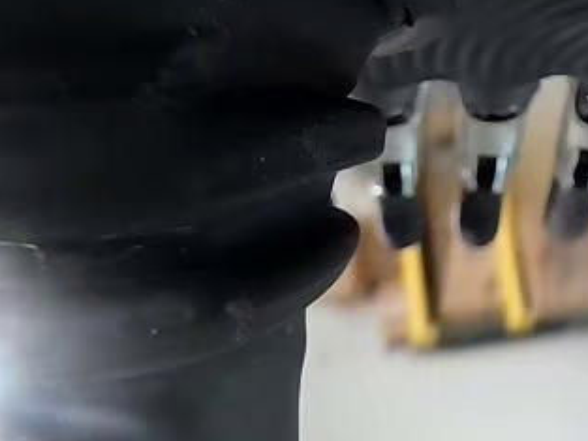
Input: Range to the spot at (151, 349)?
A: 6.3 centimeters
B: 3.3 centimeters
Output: A
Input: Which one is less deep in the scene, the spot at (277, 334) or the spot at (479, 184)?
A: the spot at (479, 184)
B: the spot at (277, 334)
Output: B
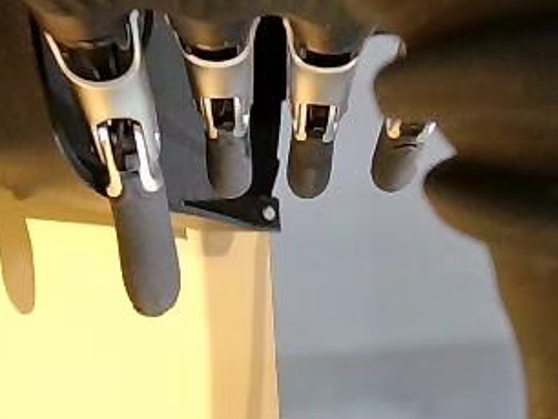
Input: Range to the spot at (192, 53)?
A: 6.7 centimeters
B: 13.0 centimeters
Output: B
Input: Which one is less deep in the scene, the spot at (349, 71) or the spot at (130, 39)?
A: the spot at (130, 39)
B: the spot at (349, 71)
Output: A
